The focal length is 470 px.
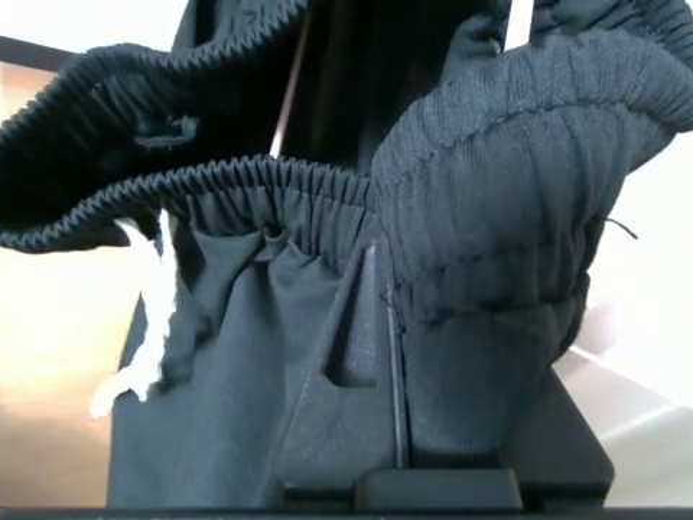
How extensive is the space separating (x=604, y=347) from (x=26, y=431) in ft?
3.94

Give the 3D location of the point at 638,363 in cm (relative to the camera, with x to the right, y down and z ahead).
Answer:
(41.2, 14.6, 62.9)

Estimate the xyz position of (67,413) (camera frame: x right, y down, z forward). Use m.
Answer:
(-0.659, 0.364, 1.142)

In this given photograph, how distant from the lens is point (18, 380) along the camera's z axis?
1.13 m

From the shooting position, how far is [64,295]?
1.27 meters

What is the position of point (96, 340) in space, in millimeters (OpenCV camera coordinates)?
(-650, 209, 1257)

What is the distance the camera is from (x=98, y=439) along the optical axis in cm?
114.5

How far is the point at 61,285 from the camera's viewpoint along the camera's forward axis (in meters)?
1.28

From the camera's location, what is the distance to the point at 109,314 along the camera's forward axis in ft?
4.27

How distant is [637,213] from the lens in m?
0.63

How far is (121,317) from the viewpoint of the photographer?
4.270 feet

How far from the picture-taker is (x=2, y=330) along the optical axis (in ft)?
3.79

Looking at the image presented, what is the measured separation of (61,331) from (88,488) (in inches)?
15.44

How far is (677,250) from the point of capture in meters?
0.58

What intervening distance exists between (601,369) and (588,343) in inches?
1.67

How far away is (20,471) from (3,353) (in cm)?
27.7

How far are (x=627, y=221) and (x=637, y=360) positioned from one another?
197mm
